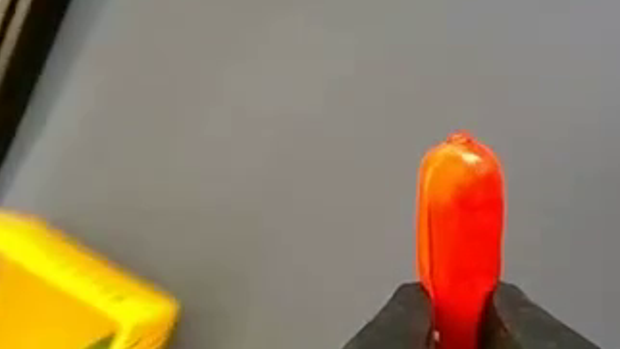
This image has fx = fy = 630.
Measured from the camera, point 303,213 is 25.5cm away.
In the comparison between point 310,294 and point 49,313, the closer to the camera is point 310,294.
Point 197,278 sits 27.9cm from the camera.
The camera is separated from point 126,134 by 29.6cm.
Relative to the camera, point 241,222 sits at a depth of 26.8cm.
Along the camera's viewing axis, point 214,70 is 27.4cm out.
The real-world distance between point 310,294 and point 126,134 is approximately 11.5cm.
